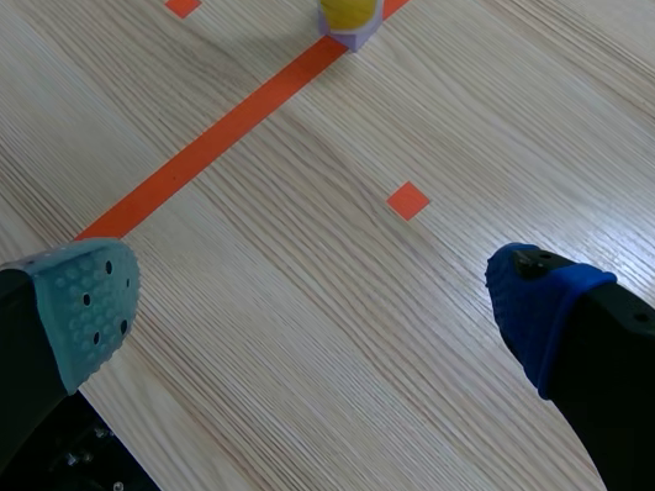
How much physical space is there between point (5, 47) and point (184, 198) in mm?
179

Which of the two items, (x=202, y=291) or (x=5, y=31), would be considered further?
(x=5, y=31)

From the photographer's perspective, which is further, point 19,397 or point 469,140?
point 469,140

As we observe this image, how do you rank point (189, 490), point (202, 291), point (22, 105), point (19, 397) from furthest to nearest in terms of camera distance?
point (22, 105) → point (202, 291) → point (189, 490) → point (19, 397)

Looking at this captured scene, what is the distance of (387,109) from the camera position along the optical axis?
0.32 metres

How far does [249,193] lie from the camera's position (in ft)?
0.99

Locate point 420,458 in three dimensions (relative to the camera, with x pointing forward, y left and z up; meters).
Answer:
(0.249, -0.049, -0.112)

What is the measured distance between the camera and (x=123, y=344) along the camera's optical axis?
10.91 inches

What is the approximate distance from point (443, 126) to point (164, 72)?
192mm

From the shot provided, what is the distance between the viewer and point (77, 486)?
0.45 meters

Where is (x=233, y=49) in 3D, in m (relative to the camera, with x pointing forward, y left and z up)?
(0.338, 0.065, 0.136)

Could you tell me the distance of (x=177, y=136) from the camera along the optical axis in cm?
31.9

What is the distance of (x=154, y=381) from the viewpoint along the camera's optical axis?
10.61 inches

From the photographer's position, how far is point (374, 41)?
33.5 centimetres

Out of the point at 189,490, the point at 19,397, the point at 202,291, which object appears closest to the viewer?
the point at 19,397

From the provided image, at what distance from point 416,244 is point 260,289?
95mm

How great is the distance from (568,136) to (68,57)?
34.3 centimetres

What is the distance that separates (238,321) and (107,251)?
0.18 meters

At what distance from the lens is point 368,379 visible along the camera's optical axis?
0.26 meters

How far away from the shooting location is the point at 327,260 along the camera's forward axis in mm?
286

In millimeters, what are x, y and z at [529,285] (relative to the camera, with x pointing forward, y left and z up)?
(99, -43, -8)

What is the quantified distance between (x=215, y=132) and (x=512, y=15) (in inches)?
8.89

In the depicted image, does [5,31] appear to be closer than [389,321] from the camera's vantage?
No
